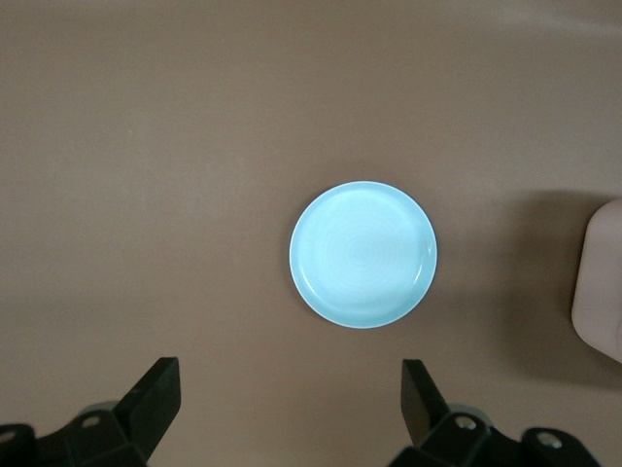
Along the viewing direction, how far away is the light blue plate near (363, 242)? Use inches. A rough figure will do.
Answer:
19 in
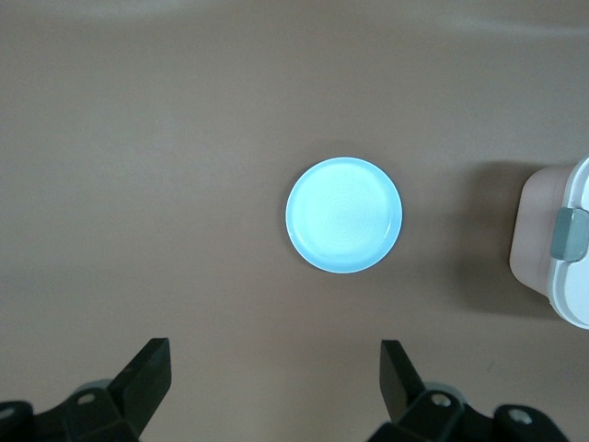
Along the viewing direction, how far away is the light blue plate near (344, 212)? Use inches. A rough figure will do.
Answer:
23 in
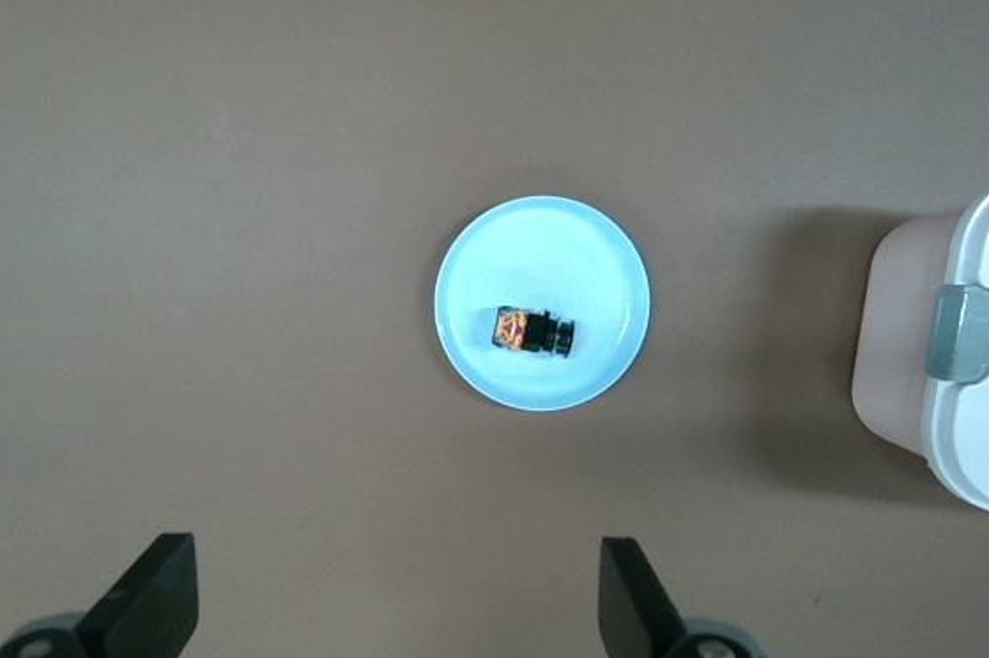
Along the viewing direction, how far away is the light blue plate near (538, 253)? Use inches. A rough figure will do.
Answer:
24 in
